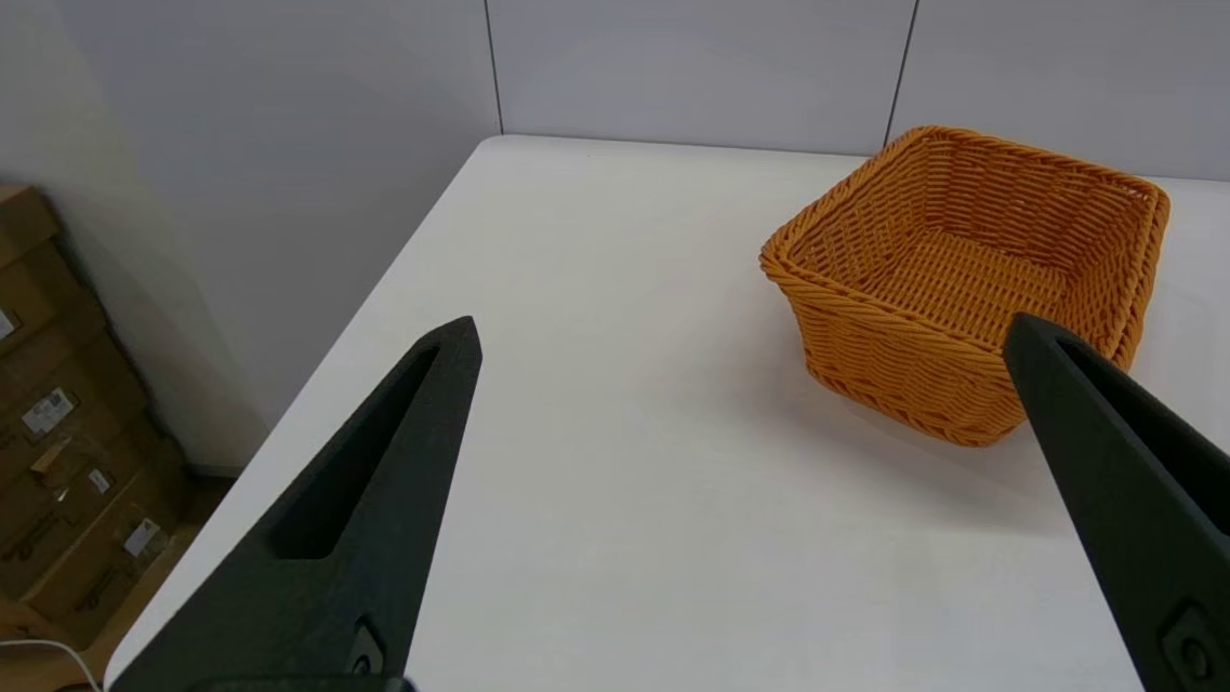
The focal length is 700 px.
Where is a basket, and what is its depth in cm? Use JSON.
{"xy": [965, 275], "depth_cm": 54.9}
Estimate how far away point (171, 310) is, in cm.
89.1
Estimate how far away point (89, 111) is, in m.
0.72
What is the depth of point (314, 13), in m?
0.64
